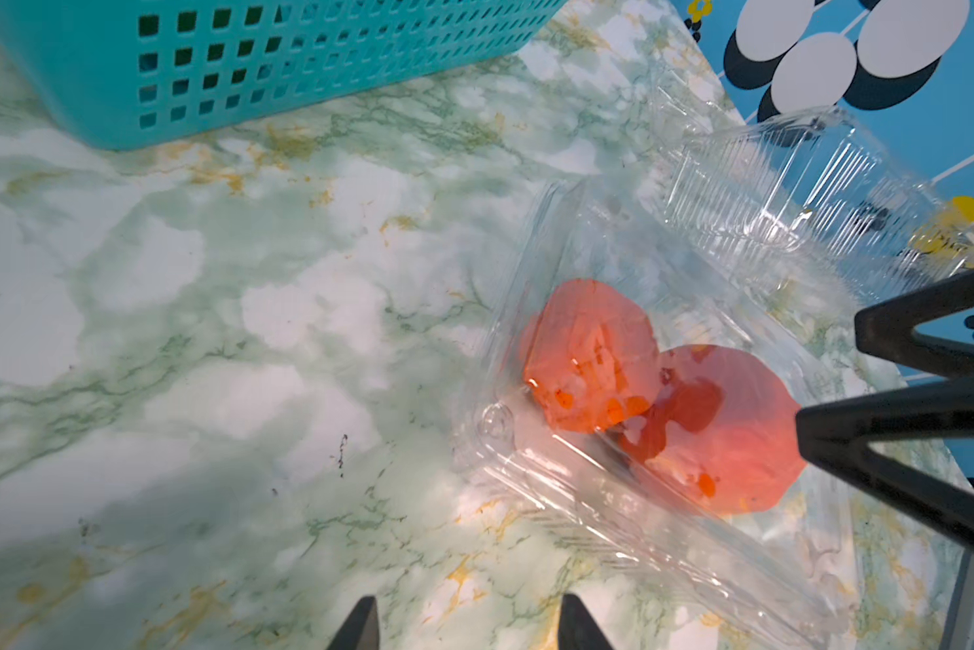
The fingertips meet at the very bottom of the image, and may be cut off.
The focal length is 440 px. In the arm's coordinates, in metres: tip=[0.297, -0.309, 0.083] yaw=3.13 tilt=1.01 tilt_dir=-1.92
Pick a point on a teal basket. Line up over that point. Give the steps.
Teal basket: at (145, 72)
Spot straight below the gripper: (363, 611)
Error right in the picture ~ -0.098 m
Error up in the picture ~ 0.142 m
Picture right, in the arm's axes = (cos(yaw), sin(yaw)) = (cos(3.13), sin(3.13)) = (-1.000, 0.012)
Picture up, in the arm's axes = (-sin(yaw), cos(yaw)) = (-0.012, -1.000)
Move = error right * picture right + error up * picture up = -0.098 * (-1.000, 0.012) + 0.142 * (-0.012, -1.000) = (0.096, -0.143) m
Goal = tip + move = (0.297, -0.309) + (0.096, -0.143) = (0.393, -0.452) m
Length of the move = sqrt(0.096**2 + (-0.143)**2) = 0.172 m
Lined up before moving (within 0.02 m)? 0.172 >= 0.02, so no
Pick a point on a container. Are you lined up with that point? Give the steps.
Container: at (764, 566)
Spot straight below the gripper: (363, 611)
Error right in the picture ~ 0.236 m
Error up in the picture ~ 0.020 m
Picture right, in the arm's axes = (cos(yaw), sin(yaw)) = (cos(3.13), sin(3.13)) = (-1.000, 0.012)
Picture up, in the arm's axes = (-sin(yaw), cos(yaw)) = (-0.012, -1.000)
Move = error right * picture right + error up * picture up = 0.236 * (-1.000, 0.012) + 0.020 * (-0.012, -1.000) = (-0.236, -0.017) m
Goal = tip + move = (0.297, -0.309) + (-0.236, -0.017) = (0.061, -0.326) m
Length of the move = sqrt((-0.236)**2 + (-0.017)**2) = 0.237 m
Lined up (within 0.02 m)? 0.237 >= 0.02, so no
